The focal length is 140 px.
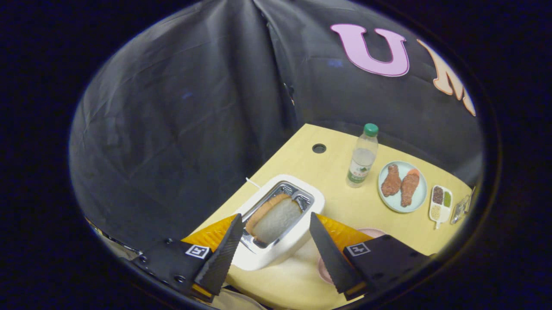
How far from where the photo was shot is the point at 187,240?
73 mm

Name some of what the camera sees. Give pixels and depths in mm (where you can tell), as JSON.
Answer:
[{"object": "thin white cord", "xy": [253, 183]}, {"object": "pale wooden table", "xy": [366, 210], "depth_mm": 324}, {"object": "pink plate", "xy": [375, 232], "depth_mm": 249}]

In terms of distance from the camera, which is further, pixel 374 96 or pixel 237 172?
pixel 237 172

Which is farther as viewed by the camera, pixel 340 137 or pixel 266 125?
pixel 266 125

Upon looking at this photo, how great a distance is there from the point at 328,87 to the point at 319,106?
0.131m

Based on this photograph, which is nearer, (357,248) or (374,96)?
(357,248)

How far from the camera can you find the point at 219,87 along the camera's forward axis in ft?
1.504

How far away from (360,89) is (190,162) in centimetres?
80.0

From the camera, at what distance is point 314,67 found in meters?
0.492

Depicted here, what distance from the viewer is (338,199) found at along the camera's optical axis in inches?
14.73

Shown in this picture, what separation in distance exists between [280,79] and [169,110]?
21.13 inches

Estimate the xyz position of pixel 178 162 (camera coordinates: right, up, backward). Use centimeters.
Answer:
(-41.1, -0.7, -46.7)

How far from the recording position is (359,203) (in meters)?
0.345

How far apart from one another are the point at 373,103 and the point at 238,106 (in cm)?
59.3

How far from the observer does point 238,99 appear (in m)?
0.545

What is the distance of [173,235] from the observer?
53.7 centimetres

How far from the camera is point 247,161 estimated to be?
2.327 feet

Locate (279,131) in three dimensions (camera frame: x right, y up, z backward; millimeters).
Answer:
(0, 181, -761)
